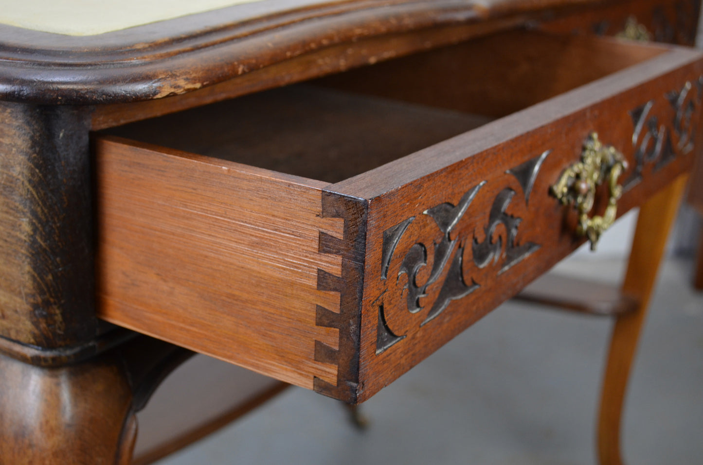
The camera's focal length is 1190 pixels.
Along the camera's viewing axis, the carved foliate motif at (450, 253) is 68.0 cm out.
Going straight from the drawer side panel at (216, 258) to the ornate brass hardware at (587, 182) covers 28.0 cm.
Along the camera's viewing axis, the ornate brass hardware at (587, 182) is 79.3 cm out.
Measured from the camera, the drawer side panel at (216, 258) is 64.1 cm away.
